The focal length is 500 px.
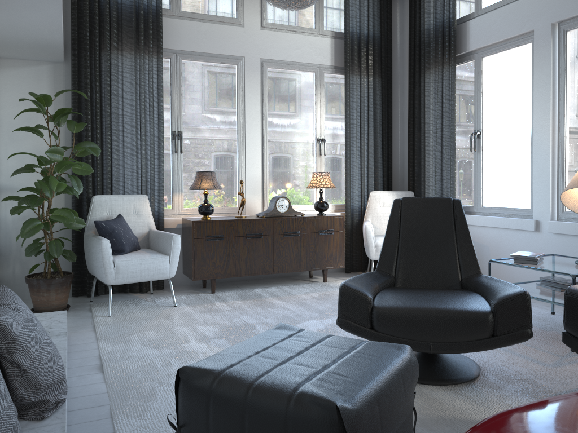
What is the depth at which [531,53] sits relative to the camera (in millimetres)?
3931

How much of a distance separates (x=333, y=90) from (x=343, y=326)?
3.27 meters

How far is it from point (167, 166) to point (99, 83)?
2.88 feet

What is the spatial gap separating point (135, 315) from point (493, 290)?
2330 millimetres

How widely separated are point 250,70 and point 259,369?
12.1ft

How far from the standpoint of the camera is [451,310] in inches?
84.1

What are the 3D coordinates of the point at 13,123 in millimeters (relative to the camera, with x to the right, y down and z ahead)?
(-2146, -572, 3900)

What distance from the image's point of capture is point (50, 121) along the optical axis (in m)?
3.59

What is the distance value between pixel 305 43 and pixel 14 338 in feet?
13.1

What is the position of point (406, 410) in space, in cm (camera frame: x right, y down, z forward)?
(35, 64, 149)

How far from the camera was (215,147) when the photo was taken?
180 inches

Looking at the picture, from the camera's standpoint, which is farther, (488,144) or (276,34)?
(276,34)

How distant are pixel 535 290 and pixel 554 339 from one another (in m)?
0.30

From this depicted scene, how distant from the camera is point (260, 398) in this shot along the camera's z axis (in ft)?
4.24

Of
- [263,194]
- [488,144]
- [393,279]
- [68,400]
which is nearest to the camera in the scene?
[68,400]

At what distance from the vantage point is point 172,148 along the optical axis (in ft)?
14.4

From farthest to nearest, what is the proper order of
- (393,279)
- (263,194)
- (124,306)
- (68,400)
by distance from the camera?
(263,194) > (124,306) > (393,279) > (68,400)

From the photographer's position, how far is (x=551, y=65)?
3.74 metres

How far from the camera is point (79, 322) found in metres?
3.27

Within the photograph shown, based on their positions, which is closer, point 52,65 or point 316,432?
point 316,432

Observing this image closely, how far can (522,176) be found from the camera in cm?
406

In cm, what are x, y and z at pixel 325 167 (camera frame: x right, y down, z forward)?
(37, -29, 504)

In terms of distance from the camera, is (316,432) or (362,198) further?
(362,198)
